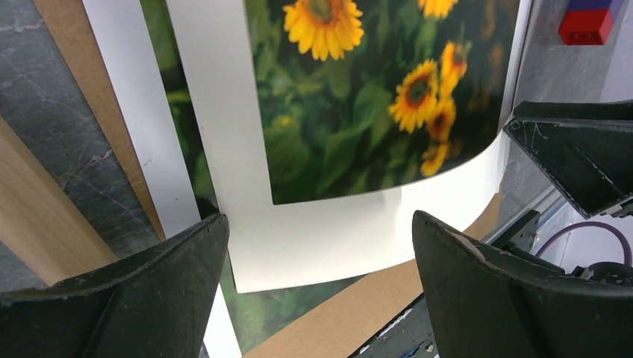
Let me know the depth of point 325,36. About 6.0 inches
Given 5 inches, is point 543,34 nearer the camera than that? No
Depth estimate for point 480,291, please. About 3.3 inches
